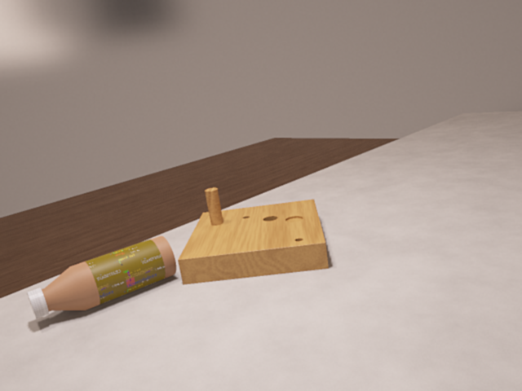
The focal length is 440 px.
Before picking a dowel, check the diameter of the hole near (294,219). 24 millimeters
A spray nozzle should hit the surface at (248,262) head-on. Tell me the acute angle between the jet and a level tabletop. 0 deg
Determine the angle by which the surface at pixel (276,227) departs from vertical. 90 deg
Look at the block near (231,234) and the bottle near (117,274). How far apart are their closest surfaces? 7 millimeters
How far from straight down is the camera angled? 74 deg
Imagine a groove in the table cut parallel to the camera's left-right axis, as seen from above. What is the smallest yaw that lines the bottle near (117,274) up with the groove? 36 deg
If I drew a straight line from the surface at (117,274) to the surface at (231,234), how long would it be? 152 millimeters
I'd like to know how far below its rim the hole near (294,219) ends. 3 millimeters
